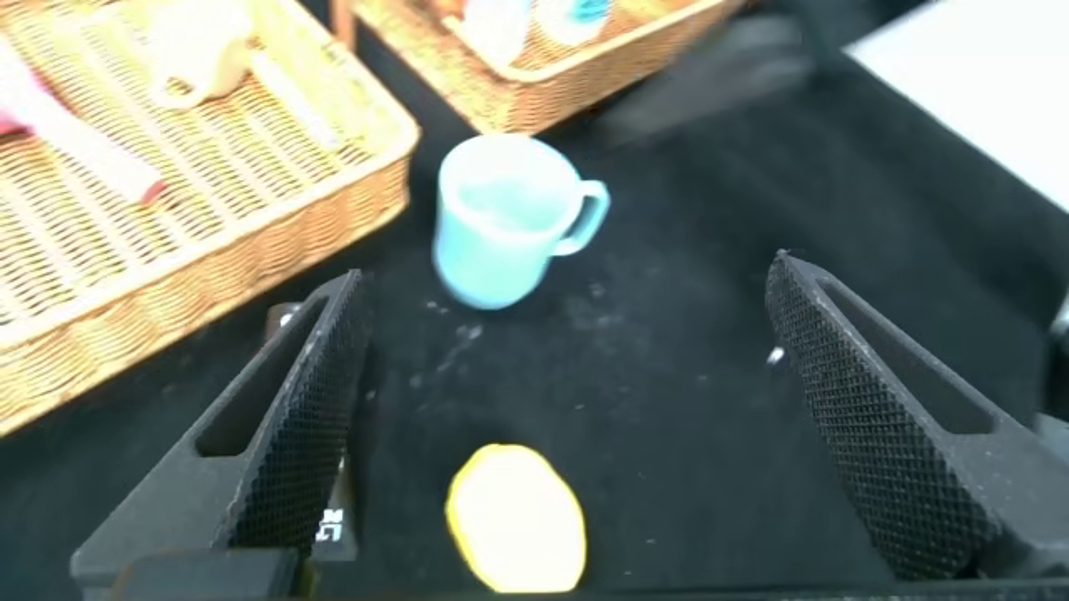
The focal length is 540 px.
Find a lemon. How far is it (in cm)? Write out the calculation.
Location: (520, 518)
Edges: (446, 519), (583, 519)
Apparent span = 583 − 446 = 137 px
Real span ≈ 6.8 cm
Distance from the camera = focal length × real span / apparent span = 540 × 6.8 / 137 = 26.8 cm
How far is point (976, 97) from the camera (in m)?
0.644
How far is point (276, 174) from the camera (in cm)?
37.7
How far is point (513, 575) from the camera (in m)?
0.248
